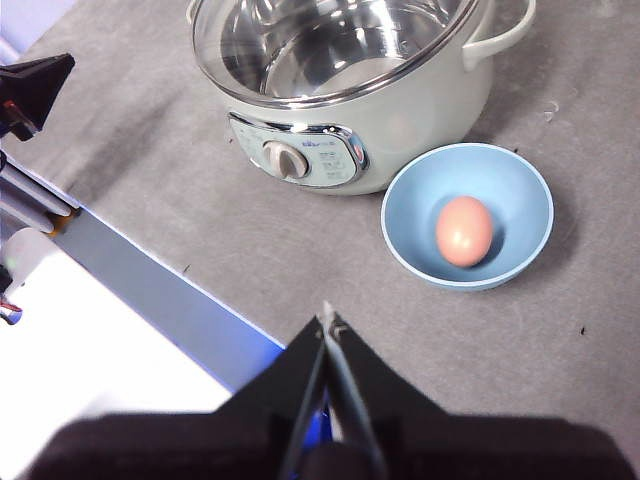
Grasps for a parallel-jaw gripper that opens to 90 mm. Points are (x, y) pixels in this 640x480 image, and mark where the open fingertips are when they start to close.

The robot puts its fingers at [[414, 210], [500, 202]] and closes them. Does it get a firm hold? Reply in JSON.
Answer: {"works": false, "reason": "too_narrow"}

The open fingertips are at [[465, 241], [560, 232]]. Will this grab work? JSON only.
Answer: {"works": true}

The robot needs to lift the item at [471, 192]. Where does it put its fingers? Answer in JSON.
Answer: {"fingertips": [[474, 229], [562, 225]]}

